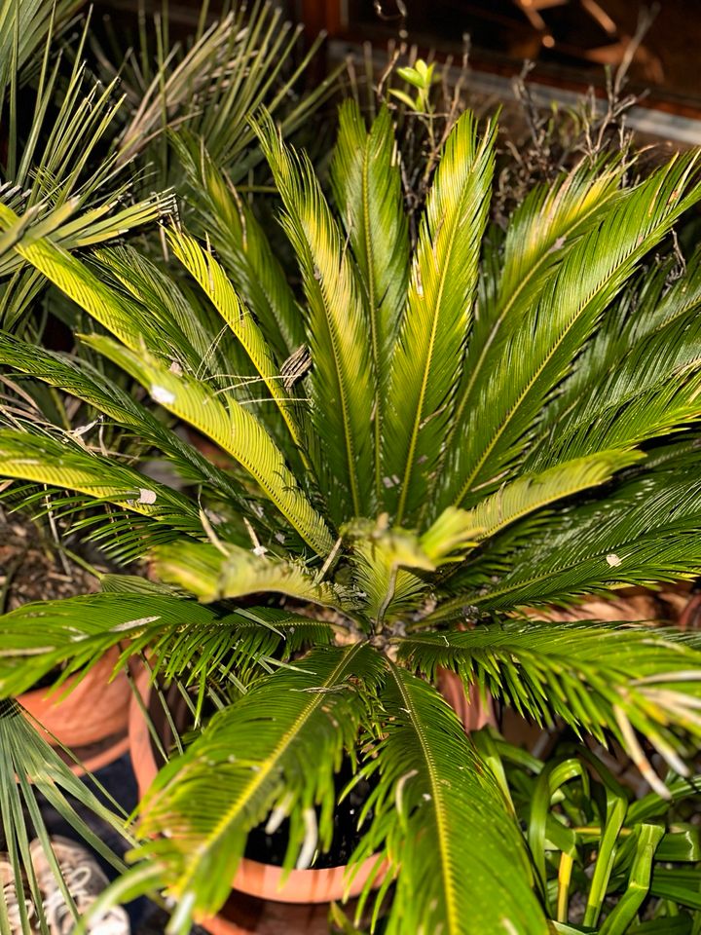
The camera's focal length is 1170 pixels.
Q: please estimate depth for the clay flower pot located at (x=85, y=714)
A: around 5.1 feet
Q: i need the depth for the terracotta pot located at (x=247, y=869)
A: around 4.3 feet
Q: For this image, determine the depth of the green frond located at (x=435, y=316).
A: around 4.2 feet
Q: how far away is the spot at pixel (x=355, y=214) from the camera in this shot
A: around 4.5 feet
Q: Estimate depth: the spot at pixel (x=592, y=284).
A: around 4.2 feet
Q: How far off is the spot at pixel (x=261, y=286) from whoever took this picture?
A: around 4.6 feet
Q: what is distance of the spot at pixel (x=470, y=410) to the camera
A: around 4.6 feet
Q: I'm wondering how far the terracotta pot located at (x=247, y=869) is from the green frond located at (x=435, y=316).
A: around 2.1 feet
